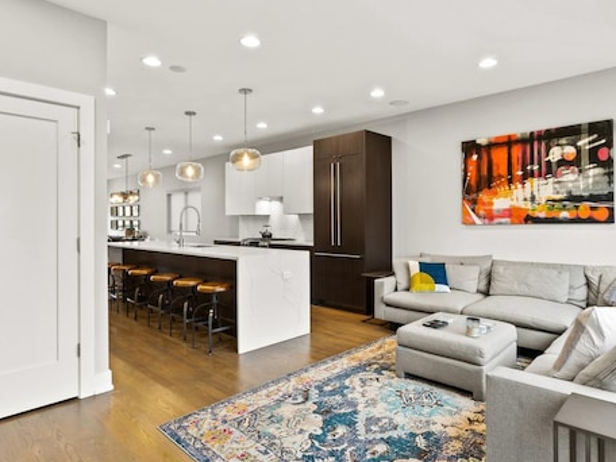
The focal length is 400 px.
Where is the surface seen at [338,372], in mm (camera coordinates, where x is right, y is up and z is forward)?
(260, -1184, 3388)

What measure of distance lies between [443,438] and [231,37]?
3363 mm

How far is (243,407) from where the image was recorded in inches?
110

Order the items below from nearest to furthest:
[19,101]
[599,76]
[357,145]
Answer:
[19,101] → [599,76] → [357,145]

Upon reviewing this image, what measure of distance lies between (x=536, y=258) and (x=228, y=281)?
3.51 meters

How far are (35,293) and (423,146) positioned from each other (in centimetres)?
470

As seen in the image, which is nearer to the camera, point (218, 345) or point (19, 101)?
point (19, 101)

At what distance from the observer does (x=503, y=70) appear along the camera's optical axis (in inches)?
159

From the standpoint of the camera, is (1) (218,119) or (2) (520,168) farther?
(1) (218,119)

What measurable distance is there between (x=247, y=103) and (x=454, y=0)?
3.12 metres

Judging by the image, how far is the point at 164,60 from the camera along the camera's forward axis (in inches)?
154

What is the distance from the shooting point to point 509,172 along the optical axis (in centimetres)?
471

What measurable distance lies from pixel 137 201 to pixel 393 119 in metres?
8.76

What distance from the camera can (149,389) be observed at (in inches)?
123

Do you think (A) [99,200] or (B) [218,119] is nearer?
(A) [99,200]

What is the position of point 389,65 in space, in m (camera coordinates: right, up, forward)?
(0.82, 1.66, 3.97)

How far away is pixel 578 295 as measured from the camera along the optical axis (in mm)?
3998

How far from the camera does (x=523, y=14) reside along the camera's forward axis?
2.93 m

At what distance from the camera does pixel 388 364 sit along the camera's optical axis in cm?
356

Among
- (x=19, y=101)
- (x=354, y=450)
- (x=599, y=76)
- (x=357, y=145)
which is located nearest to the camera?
(x=354, y=450)

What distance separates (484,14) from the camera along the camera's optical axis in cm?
294

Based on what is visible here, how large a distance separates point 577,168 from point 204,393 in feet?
14.0

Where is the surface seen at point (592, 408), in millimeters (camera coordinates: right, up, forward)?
(1036, -646, 1434)
